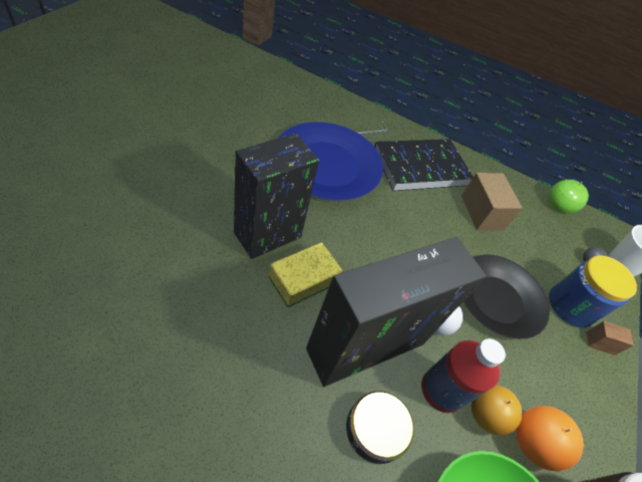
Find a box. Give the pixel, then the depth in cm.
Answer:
(272, 193), 59.0 cm

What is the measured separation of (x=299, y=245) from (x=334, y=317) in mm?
262

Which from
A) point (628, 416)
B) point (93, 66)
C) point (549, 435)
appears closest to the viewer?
point (549, 435)

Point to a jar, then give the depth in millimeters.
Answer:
[592, 291], 669 millimeters

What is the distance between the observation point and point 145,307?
0.62m

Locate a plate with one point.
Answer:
[509,299]

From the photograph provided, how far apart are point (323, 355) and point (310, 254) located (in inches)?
6.93

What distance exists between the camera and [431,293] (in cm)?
46.8

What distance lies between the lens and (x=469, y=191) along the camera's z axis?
2.790ft

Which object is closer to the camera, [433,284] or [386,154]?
[433,284]

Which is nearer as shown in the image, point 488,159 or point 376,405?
point 376,405

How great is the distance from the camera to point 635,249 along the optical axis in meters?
0.76

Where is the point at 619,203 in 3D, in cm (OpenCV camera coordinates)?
(147.5, -18.6, 208.4)

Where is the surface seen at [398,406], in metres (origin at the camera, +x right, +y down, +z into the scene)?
(0.103, 0.219, 0.561)

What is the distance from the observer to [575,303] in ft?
2.29

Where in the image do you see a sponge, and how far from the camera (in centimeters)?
[303, 274], 64.9 centimeters

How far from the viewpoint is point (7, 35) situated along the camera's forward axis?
3.048 ft

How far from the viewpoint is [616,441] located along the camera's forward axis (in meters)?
0.62

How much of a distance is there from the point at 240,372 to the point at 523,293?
50.6cm

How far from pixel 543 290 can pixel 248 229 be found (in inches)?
20.53

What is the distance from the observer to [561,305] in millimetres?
723
